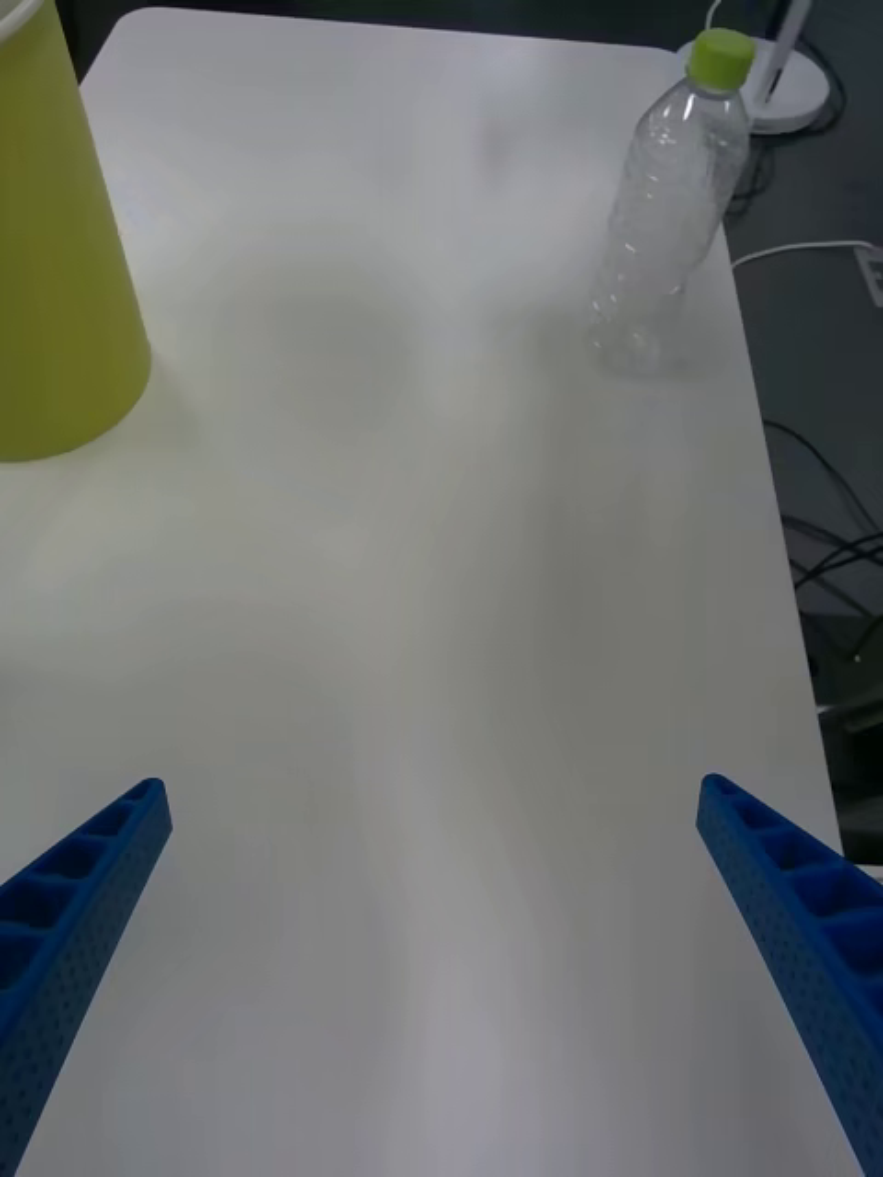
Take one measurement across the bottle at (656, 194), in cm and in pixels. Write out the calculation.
Physical size ≈ 6.4 cm
Edge pixels: (620, 182), (723, 217)
Apparent size = sqrt((723 - 620)^2 + (217 - 182)^2) = 109 px
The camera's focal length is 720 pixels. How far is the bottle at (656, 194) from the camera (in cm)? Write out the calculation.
Distance = focal length * physical size / apparent size = 720 * 6.4 / 109 = 42.3 cm
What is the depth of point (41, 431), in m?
0.452
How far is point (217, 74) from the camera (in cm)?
70.4
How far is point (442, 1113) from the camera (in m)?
0.310
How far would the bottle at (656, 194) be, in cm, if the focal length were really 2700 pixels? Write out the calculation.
Distance = focal length * physical size / apparent size = 2700 * 6.4 / 109 = 158.5 cm
